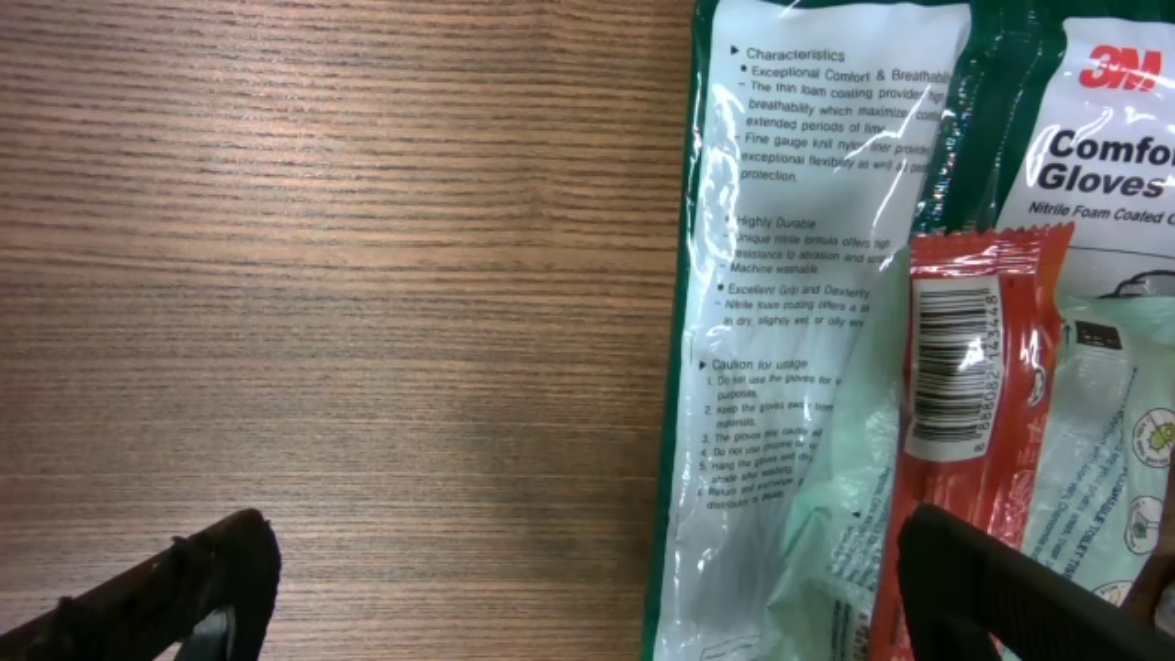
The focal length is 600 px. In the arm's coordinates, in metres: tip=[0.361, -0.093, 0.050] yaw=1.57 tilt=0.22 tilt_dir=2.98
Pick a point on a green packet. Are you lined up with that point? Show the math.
Green packet: pixel (1091, 535)
Spot straight below the gripper: (577, 405)
Error right in the picture ≈ 0.110 m
Error up in the picture ≈ -0.015 m
Picture right, in the arm's axes = (cos(yaw), sin(yaw)) = (cos(1.57), sin(1.57)) = (0.001, 1.000)
Picture up, in the arm's axes = (-sin(yaw), cos(yaw)) = (-1.000, 0.001)
Move = error right × picture right + error up × picture up = 0.110 × (0.001, 1.000) + (-0.015) × (-1.000, 0.001) = (0.015, 0.110) m
New position = tip + move = (0.361, -0.093) + (0.015, 0.110) = (0.376, 0.017) m
Length of the move = √(0.015² + 0.110²) = 0.111 m
Lined up (within 0.02 m)? 0.111 ≥ 0.02, so no
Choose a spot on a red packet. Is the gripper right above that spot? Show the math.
Red packet: pixel (984, 320)
Spot straight below the gripper: (577, 405)
Error right in the picture ≈ 0.068 m
Error up in the picture ≈ 0.035 m
Picture right, in the arm's axes = (cos(yaw), sin(yaw)) = (cos(1.57), sin(1.57)) = (0.001, 1.000)
Picture up, in the arm's axes = (-sin(yaw), cos(yaw)) = (-1.000, 0.001)
Move = error right × picture right + error up × picture up = 0.068 × (0.001, 1.000) + 0.035 × (-1.000, 0.001) = (-0.035, 0.068) m
New position = tip + move = (0.361, -0.093) + (-0.035, 0.068) = (0.326, -0.025) m
Length of the move = √((-0.035)² + 0.068²) = 0.076 m
Lined up (within 0.02 m)? 0.076 ≥ 0.02, so no
